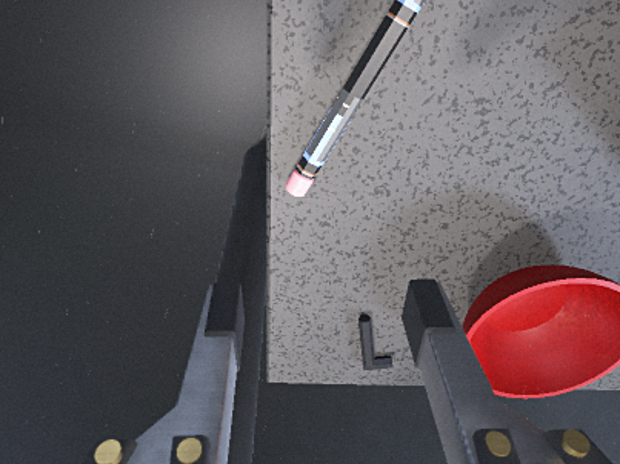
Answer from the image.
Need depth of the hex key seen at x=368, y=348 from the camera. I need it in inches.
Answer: 10.6 inches
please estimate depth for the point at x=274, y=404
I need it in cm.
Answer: 180.0 centimeters
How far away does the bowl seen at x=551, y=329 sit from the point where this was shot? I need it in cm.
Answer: 26.4 centimeters
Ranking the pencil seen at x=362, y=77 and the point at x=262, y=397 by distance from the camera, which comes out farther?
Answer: the point at x=262, y=397
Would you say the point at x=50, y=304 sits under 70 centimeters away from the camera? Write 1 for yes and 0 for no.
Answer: 0
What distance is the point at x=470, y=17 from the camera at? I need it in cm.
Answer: 17.0 centimeters
